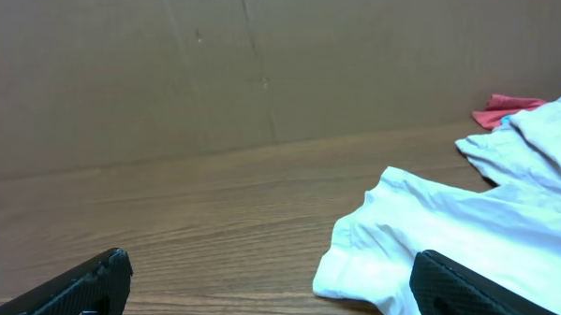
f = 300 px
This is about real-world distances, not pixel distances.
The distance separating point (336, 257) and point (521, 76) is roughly 488 millimetres.
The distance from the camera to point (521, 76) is 539 millimetres.
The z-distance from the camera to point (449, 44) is 524 millimetres.
